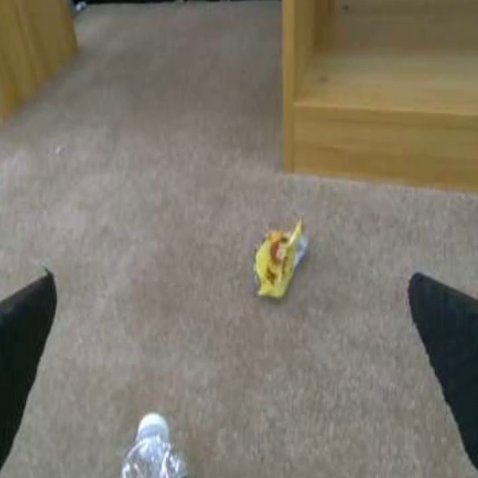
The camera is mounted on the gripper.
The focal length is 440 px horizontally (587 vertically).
What is the length of the yellow wrapper at its widest or tallest, whichever is longer? In cm, please. No need to be exact. Tell me briefly.
I'd guess 9 centimetres.
From where this photo was taken, how far away is the yellow wrapper? In cm, please. No need to be exact. Tell me briefly.
Around 55 centimetres.
Let me know whether the yellow wrapper exceeds 3.2 centimetres in width.
yes
